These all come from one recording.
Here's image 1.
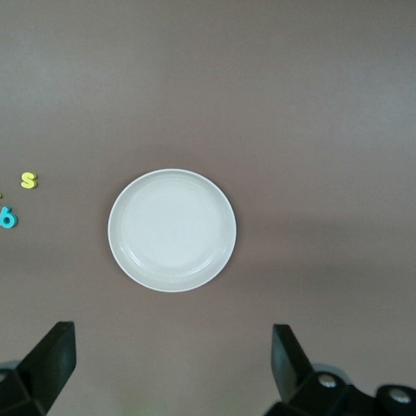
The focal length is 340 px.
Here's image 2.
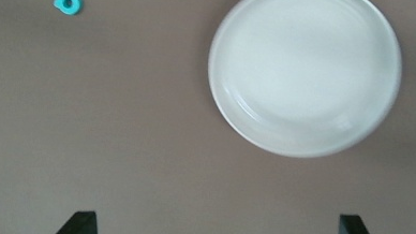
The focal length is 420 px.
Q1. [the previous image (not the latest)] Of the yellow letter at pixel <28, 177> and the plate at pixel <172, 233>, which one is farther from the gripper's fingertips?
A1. The yellow letter

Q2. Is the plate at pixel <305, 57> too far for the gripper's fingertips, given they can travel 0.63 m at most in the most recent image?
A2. No

